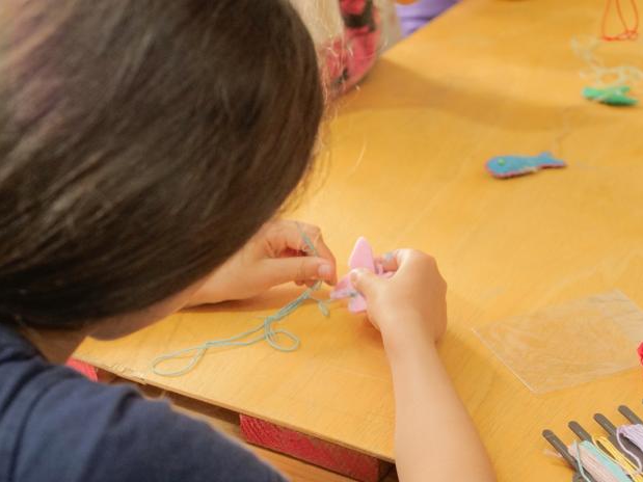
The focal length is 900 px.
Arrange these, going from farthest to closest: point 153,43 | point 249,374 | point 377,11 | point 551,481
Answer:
point 377,11 > point 249,374 > point 551,481 > point 153,43

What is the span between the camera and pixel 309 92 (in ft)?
2.01

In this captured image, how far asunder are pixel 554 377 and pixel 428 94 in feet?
2.26

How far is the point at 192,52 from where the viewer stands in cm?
54

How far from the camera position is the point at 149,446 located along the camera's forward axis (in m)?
0.53

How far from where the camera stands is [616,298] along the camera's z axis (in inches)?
38.2

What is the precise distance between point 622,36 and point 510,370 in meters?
0.96

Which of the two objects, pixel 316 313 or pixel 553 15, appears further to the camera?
pixel 553 15

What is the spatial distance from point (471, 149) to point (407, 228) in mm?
226

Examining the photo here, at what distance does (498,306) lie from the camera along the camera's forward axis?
97 cm

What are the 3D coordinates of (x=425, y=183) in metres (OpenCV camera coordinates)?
(0.14, -0.08, 1.20)

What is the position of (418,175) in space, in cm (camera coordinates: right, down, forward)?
(13, -9, 122)

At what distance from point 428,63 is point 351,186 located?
1.50 ft

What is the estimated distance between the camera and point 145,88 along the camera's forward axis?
524 mm

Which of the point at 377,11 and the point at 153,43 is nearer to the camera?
the point at 153,43

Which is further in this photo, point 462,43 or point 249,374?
point 462,43

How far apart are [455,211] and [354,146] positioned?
0.24 meters

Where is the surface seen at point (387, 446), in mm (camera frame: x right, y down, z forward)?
(60, 185, 813)

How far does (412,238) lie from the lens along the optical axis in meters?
1.10

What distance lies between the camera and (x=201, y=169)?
0.55 metres

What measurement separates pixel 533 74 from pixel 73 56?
112 cm

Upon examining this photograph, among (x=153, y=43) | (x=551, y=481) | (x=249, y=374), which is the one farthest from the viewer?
(x=249, y=374)

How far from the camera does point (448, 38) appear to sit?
5.54ft
